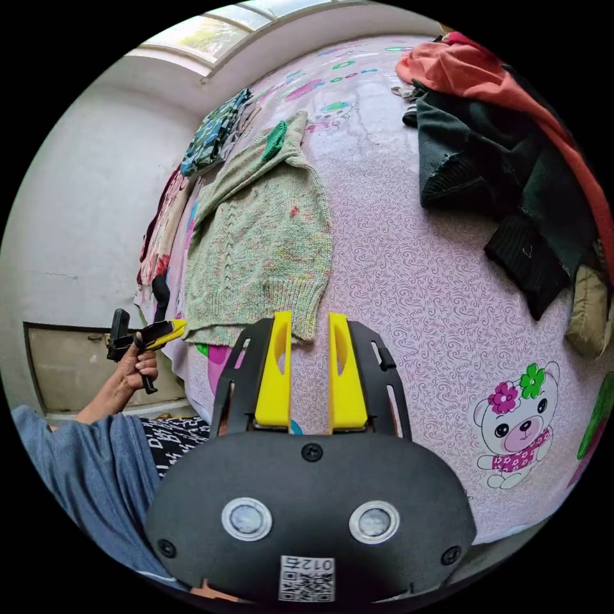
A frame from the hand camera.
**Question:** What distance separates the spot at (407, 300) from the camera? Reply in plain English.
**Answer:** Roughly 18.5 centimeters.

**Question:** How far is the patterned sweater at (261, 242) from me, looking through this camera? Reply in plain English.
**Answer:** 31.2 centimeters or so.

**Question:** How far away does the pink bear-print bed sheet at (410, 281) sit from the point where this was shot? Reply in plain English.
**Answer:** Roughly 18.5 centimeters from the viewpoint.

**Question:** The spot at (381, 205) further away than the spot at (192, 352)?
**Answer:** no

